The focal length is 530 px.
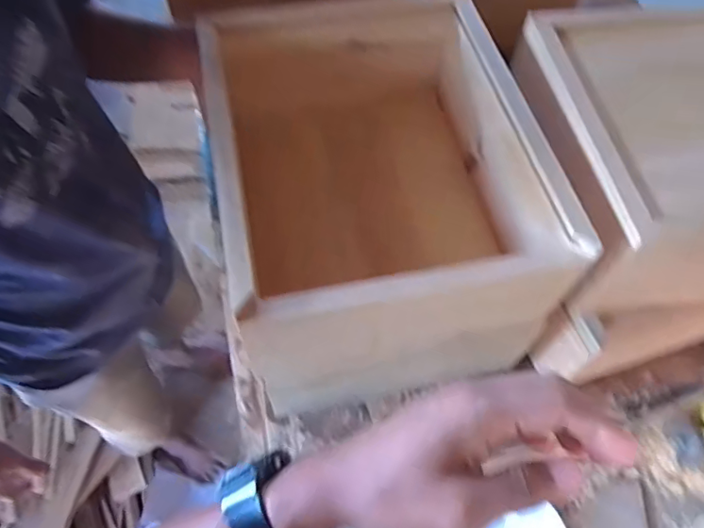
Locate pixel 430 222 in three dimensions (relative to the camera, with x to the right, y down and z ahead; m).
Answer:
(0.091, -0.047, 0.617)

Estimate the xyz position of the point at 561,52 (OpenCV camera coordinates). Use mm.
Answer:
(218, -219, 556)

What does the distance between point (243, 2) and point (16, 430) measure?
1.19m

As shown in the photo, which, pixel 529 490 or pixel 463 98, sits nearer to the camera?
pixel 529 490

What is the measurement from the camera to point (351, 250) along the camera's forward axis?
0.60 m

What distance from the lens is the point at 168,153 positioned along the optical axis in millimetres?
1952

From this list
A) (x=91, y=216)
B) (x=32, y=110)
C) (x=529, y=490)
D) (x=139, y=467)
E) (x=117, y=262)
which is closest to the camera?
(x=529, y=490)

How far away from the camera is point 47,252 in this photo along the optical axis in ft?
1.78

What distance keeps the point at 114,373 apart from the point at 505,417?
2.132 feet

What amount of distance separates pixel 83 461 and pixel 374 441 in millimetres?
1292

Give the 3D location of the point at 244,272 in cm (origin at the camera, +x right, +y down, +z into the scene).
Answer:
(-8.3, 0.6, 41.1)

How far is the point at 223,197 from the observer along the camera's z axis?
447mm

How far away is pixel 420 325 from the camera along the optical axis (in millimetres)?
514

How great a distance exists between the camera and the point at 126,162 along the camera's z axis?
0.62 m

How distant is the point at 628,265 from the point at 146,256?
54.8 centimetres

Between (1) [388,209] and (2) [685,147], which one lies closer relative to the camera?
(2) [685,147]

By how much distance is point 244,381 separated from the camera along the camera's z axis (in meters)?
0.67

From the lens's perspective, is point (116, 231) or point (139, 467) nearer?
point (116, 231)

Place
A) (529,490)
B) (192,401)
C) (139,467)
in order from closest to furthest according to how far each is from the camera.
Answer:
(529,490) < (139,467) < (192,401)

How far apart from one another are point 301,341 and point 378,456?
0.786 feet

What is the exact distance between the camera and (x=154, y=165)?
6.147 feet

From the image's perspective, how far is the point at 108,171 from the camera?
0.59 metres

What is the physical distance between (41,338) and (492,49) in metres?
0.59
